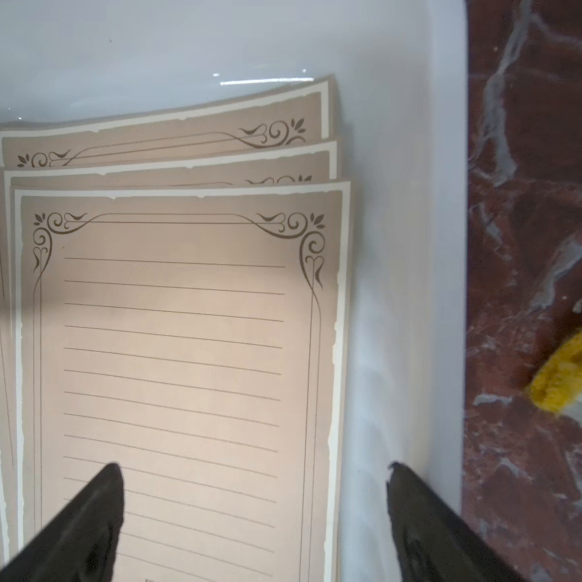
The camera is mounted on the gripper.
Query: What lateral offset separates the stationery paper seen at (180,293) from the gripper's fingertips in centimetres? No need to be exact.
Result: 4 cm to the left
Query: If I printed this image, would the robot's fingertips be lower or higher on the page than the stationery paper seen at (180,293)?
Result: lower
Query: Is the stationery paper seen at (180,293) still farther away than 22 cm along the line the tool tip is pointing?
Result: no
